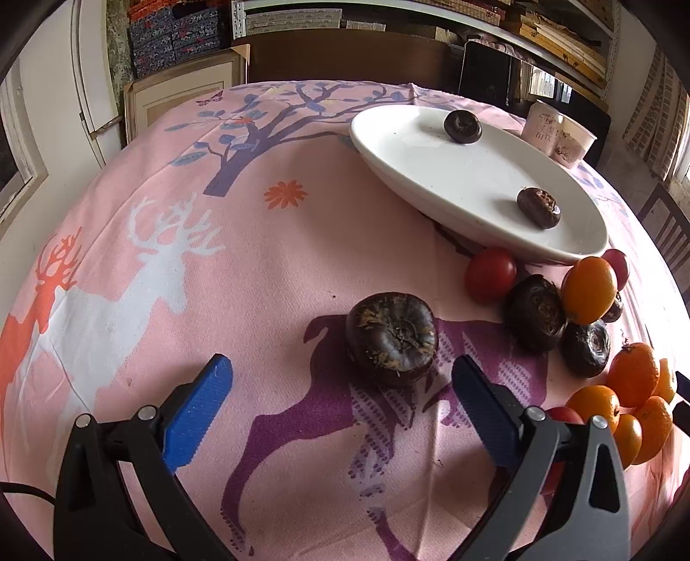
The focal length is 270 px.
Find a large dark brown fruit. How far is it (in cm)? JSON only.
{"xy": [392, 342], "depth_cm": 10.0}
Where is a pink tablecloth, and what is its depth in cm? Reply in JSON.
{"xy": [172, 258], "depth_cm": 14.6}
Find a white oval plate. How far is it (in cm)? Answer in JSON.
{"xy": [431, 172], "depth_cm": 20.5}
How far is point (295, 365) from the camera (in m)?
0.115
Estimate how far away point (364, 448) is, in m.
0.094
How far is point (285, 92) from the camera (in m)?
0.363
